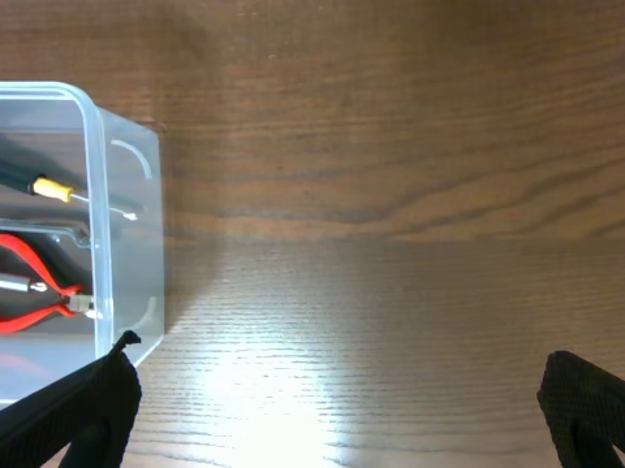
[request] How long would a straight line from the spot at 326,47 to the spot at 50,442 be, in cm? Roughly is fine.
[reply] 29 cm.
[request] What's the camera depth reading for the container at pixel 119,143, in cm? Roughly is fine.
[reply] 28 cm.
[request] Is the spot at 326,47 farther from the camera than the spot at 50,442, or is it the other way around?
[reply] The spot at 326,47.
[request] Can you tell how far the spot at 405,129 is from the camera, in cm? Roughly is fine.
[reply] 30 cm.
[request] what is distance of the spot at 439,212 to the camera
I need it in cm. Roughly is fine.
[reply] 30 cm.
